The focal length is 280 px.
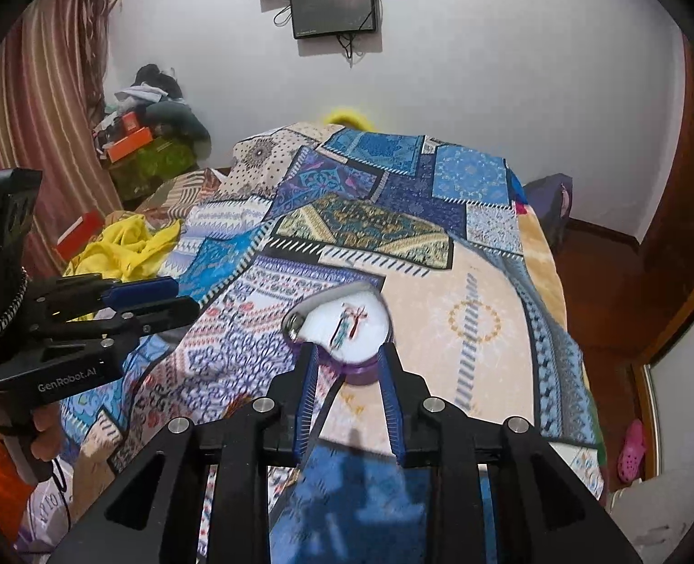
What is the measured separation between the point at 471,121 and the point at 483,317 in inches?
50.52

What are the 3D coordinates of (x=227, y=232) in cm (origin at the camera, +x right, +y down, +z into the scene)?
(-24.7, -10.3, 54.2)

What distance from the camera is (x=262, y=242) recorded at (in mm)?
371

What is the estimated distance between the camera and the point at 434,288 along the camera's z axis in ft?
0.966

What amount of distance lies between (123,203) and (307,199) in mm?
1710

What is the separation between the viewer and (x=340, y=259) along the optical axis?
1.112 ft

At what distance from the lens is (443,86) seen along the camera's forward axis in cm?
102.8

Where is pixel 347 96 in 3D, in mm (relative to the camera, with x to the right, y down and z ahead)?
(7, -923, 1181)

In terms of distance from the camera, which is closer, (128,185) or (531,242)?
(531,242)

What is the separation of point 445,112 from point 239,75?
1117mm

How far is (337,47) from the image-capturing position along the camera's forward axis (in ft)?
3.264

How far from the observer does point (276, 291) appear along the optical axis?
1.052 ft

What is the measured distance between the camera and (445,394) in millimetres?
199

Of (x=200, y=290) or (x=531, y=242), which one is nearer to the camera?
(x=200, y=290)

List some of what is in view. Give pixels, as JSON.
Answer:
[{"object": "wall screen", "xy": [334, 9]}]

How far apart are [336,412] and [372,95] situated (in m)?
1.396

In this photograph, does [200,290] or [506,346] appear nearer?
[506,346]

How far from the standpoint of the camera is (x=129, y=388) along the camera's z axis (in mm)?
197
